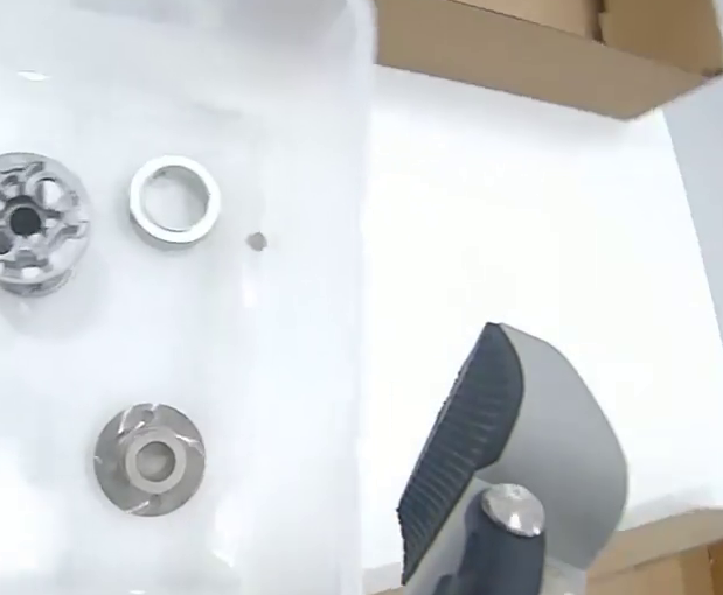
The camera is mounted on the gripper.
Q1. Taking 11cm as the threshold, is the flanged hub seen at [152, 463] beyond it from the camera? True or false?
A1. true

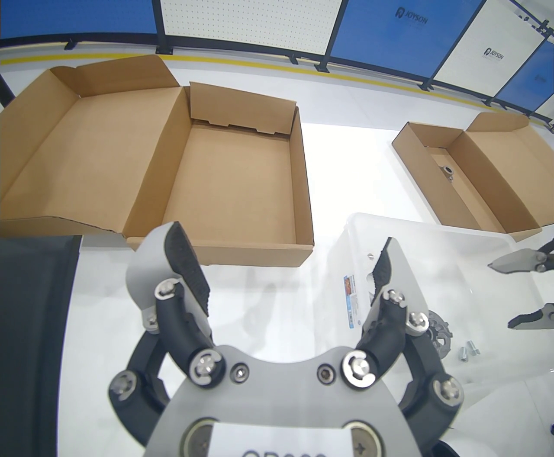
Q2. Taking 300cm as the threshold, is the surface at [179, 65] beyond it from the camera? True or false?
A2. false

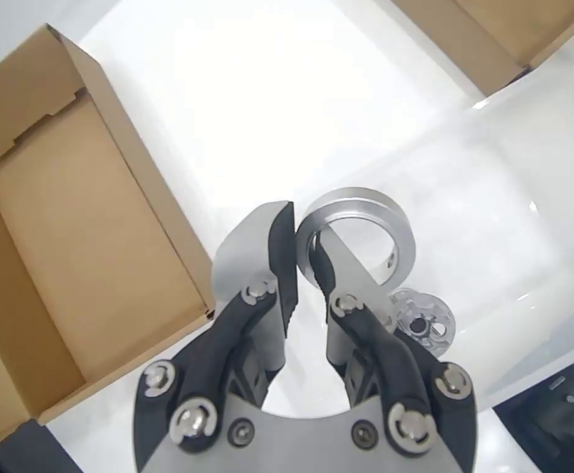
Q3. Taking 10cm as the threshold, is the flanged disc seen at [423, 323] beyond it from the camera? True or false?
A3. true

